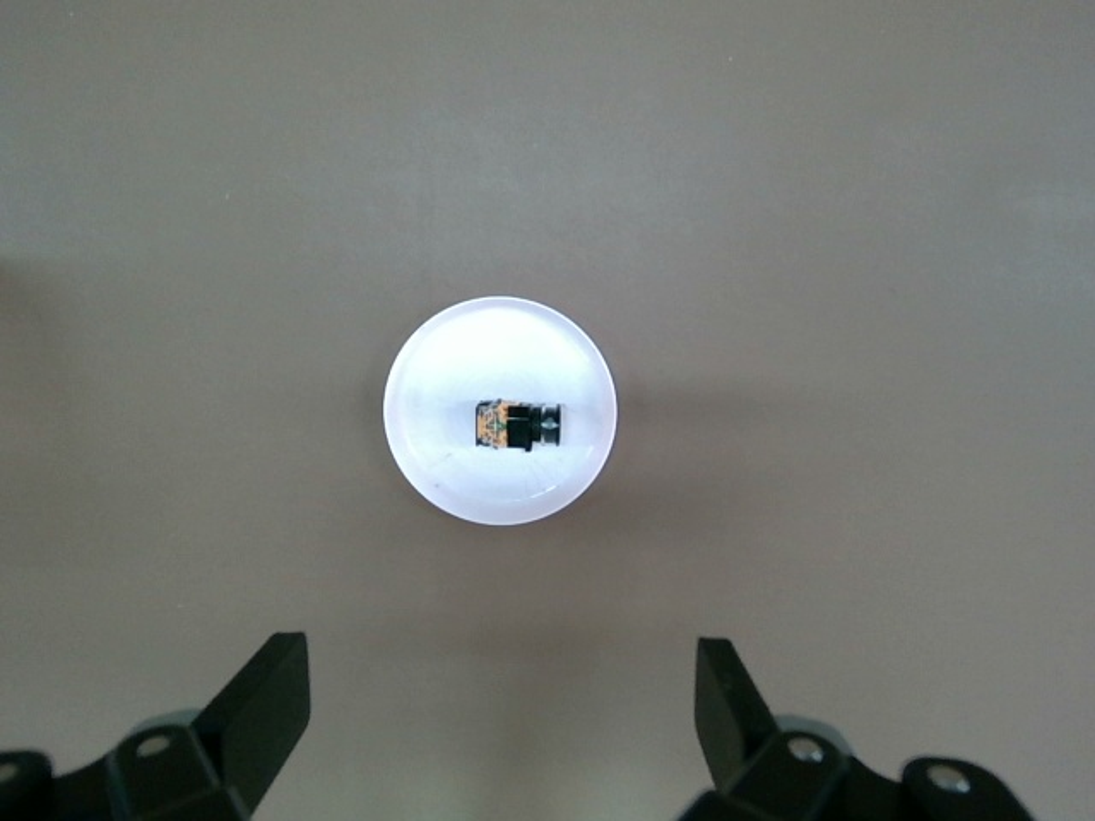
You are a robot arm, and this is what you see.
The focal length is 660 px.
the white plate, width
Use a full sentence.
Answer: The width across the white plate works out to 18.6cm.
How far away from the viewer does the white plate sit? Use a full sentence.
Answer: The range from the camera to the white plate is 53.2cm.
